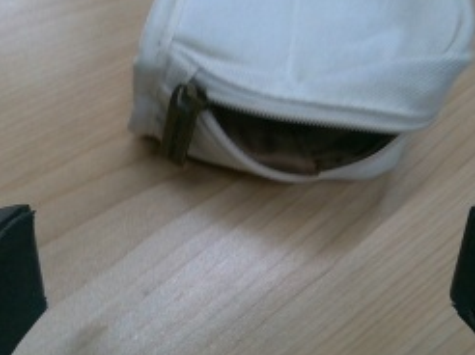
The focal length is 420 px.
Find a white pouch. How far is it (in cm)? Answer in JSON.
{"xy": [290, 81], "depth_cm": 12.2}
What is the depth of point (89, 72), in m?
0.170
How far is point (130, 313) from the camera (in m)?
0.122
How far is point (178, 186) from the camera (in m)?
0.146
